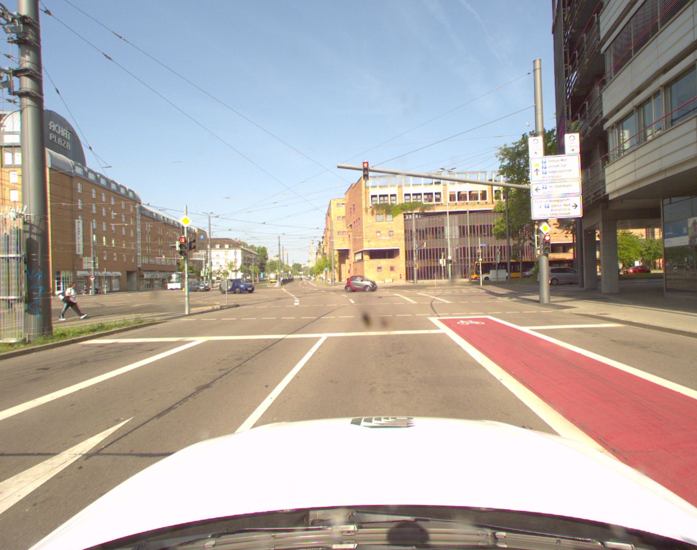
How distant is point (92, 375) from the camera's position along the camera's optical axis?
6.31 meters

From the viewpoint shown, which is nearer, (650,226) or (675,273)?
(675,273)

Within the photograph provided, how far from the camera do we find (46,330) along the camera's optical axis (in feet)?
31.3

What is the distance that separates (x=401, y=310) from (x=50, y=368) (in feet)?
38.2

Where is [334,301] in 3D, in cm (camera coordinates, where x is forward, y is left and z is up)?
(2266, 73, -152)

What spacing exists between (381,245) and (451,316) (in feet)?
195

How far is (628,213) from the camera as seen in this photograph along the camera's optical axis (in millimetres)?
18997

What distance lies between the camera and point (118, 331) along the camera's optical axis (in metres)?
11.0

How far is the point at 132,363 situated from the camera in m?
7.12

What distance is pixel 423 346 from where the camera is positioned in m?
7.77

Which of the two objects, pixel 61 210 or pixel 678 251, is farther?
pixel 61 210

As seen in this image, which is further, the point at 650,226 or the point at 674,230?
the point at 650,226

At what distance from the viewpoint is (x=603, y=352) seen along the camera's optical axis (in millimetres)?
6697

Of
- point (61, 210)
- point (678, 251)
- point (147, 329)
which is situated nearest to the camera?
point (147, 329)

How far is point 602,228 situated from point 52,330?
23011 mm

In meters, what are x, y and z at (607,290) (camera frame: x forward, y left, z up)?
(19.18, -13.65, -0.83)

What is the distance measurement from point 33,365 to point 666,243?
68.1ft

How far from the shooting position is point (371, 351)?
24.6 ft

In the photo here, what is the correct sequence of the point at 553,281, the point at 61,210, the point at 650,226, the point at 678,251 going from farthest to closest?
the point at 61,210
the point at 553,281
the point at 650,226
the point at 678,251

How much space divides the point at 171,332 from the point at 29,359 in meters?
3.46

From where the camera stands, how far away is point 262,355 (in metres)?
7.41

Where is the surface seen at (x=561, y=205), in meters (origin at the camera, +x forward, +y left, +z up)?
(17.02, -9.90, 3.18)

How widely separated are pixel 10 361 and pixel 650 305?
17.9 m
